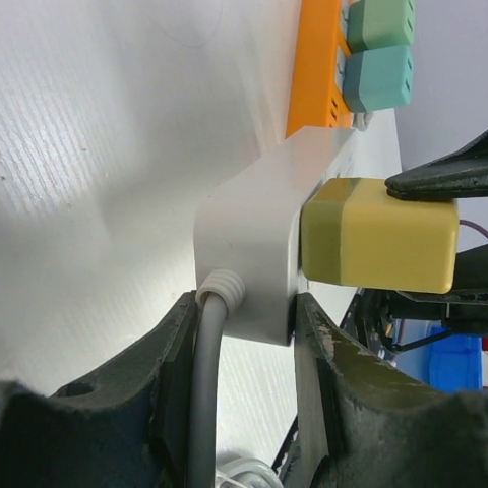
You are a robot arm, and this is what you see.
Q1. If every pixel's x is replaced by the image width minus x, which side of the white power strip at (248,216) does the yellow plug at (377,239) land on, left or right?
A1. left

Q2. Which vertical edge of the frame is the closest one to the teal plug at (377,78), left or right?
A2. right

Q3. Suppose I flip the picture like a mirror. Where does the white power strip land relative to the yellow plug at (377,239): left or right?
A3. right

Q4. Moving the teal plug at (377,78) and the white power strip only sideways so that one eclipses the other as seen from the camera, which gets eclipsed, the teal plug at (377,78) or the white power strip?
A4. the teal plug

